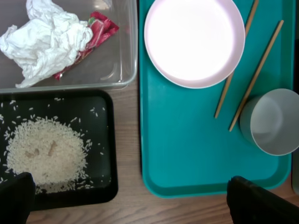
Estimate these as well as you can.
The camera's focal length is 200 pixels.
**Question:** Say how far the crumpled napkin at pixel (x=44, y=37) is from the surface at (x=150, y=130). In centimetres, please.
**Answer:** 23.3 centimetres

**Question:** Tell me: the crumpled napkin at pixel (x=44, y=37) or the surface at (x=209, y=170), which is nearer the camera?
**Answer:** It looks like the crumpled napkin at pixel (x=44, y=37) is nearer.

**Question:** Give me the range from the camera to the surface at (x=113, y=134). In centimetres, please.
**Answer:** Looks like 35.0 centimetres.

**Question:** Looking at this photo, what's the depth of the surface at (x=224, y=29), in centimetres?
**Answer:** Close to 39.0 centimetres.

**Question:** What's the depth to the surface at (x=50, y=211), in centimetres?
**Answer:** Approximately 34.7 centimetres.

**Question:** What depth does the camera see the surface at (x=74, y=214) at, in centimetres?
**Answer:** That's 35.6 centimetres.

